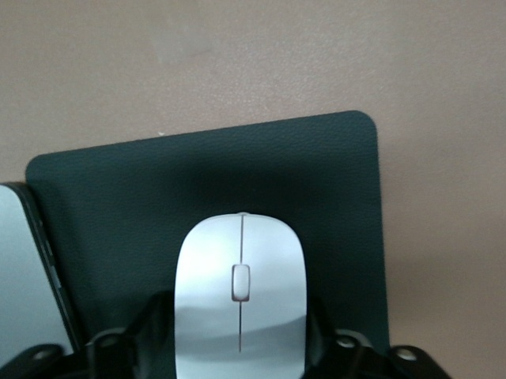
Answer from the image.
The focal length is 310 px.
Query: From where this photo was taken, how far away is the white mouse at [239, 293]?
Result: Approximately 12.7cm.
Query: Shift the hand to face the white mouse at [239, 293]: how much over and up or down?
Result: Right by 0.4cm, up by 2.4cm.
